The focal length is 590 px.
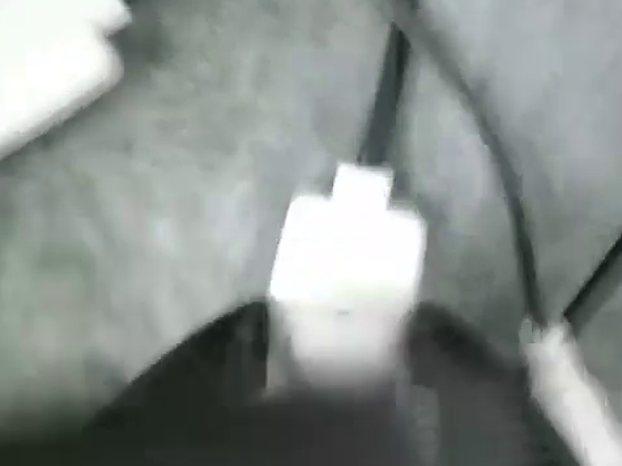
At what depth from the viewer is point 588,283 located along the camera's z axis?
12.2cm

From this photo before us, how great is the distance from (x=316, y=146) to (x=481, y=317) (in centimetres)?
5.1

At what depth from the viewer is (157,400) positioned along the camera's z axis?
3.76 inches

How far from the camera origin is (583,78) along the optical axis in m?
0.11

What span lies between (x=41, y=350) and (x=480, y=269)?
94 mm

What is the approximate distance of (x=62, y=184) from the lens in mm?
115

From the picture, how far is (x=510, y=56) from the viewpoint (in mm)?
107

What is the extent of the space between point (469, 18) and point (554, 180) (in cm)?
3.5

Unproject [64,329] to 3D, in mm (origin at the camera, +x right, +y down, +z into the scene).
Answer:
(-52, 20, 126)

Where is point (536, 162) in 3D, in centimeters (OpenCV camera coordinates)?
(4.4, -1.4, 11.3)

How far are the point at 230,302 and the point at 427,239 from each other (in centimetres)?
4.3

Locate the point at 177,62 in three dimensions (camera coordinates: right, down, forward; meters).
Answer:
(-0.024, -0.031, 0.107)

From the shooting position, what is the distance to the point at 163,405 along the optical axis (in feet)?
0.31

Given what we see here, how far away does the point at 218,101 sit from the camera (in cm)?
11.0

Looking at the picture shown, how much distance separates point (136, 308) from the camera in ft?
0.41

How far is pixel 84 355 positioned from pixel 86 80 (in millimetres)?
62

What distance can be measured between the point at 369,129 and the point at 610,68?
46mm

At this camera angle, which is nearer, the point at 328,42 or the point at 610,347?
the point at 328,42

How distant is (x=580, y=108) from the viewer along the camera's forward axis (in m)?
0.11
